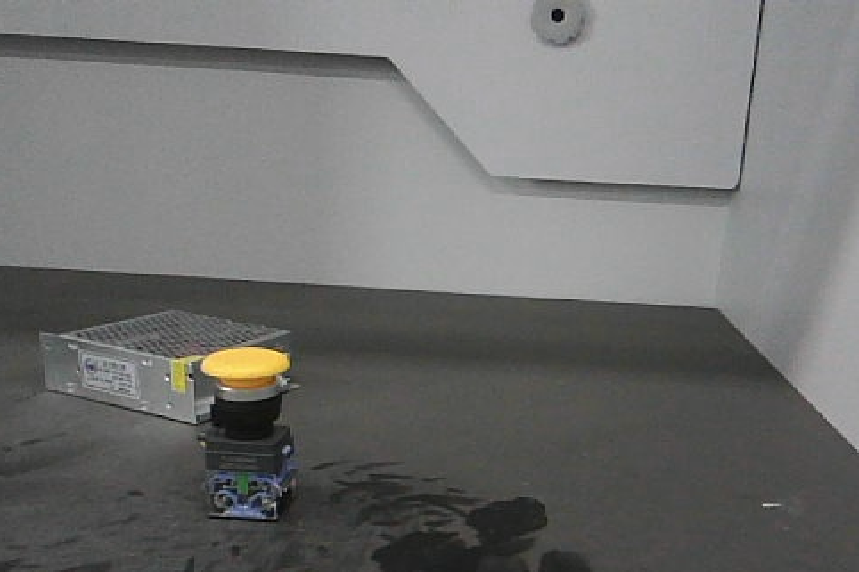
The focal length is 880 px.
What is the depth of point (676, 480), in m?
0.496
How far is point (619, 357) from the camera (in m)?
0.755
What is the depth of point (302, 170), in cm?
95.1
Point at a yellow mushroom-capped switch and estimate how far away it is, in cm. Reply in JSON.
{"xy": [237, 366], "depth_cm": 39.8}
